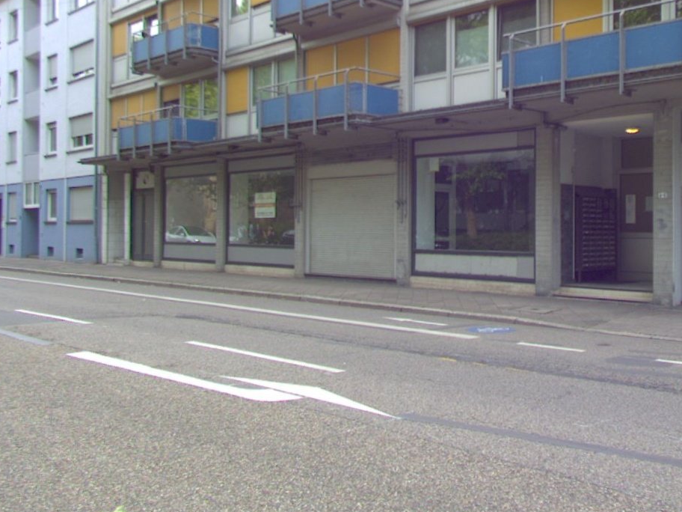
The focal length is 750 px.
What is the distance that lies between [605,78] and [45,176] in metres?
28.2

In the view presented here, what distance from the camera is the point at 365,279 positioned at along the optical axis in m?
18.5

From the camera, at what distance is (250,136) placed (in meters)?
20.4

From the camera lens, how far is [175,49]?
23479 mm

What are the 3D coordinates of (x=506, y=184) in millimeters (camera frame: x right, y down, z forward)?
(5849, -2449, 25788)

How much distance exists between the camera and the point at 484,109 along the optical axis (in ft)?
46.1

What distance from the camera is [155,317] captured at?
13.7 metres

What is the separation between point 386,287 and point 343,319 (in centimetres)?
466

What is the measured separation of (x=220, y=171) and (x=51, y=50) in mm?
14817

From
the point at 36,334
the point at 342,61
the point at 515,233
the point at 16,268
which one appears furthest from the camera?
the point at 16,268

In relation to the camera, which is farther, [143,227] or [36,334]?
[143,227]

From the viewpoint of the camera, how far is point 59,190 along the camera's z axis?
3318 cm

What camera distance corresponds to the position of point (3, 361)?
8909mm

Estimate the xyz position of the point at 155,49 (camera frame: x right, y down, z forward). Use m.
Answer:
(-5.71, -6.33, 24.51)

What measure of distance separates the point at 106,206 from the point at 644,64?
23012 millimetres

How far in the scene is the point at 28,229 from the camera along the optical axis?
3709 cm

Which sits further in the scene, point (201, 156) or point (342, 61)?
point (201, 156)

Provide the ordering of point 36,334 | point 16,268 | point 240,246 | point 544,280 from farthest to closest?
point 16,268, point 240,246, point 544,280, point 36,334

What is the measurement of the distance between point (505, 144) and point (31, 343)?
920cm

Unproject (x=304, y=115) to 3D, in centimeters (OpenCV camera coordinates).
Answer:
(-81, -322, 1783)

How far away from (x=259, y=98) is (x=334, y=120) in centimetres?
295

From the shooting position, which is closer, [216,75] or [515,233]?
[216,75]

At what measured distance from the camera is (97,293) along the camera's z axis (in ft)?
64.5
